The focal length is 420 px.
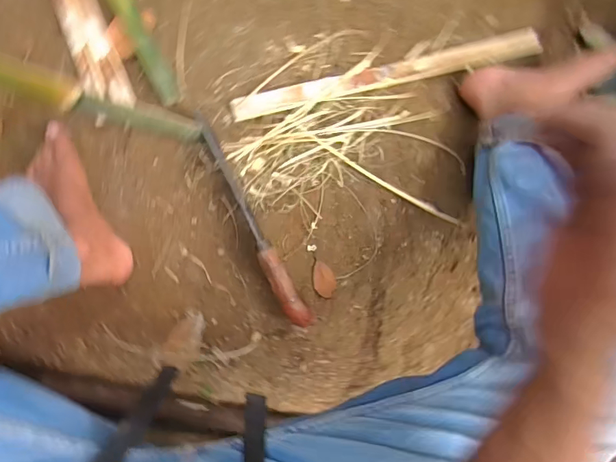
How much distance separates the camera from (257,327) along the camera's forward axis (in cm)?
63.7

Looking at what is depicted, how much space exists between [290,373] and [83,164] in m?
0.439

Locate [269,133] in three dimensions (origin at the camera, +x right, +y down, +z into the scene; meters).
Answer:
(-0.059, -0.147, 0.630)

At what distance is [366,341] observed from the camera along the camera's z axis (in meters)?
0.652

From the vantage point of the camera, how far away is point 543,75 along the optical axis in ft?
2.141

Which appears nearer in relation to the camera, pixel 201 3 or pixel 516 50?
pixel 201 3

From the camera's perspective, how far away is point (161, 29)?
0.614 m

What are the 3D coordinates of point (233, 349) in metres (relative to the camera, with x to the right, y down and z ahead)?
(-0.113, 0.179, 0.626)

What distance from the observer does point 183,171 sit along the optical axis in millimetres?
620

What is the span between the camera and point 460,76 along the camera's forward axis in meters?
0.695

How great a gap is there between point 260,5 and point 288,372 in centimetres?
56.4

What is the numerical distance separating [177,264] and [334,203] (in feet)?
0.830

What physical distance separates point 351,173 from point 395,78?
0.519 ft

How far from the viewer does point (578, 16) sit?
32.14 inches

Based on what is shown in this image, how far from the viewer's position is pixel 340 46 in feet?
2.139

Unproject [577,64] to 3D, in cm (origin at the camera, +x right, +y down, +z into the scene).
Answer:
(39.2, -24.3, 64.9)

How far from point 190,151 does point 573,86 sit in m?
0.584

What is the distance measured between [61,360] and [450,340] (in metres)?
0.581

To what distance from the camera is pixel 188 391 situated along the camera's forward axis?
0.607 m

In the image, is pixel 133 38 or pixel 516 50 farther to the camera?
pixel 516 50
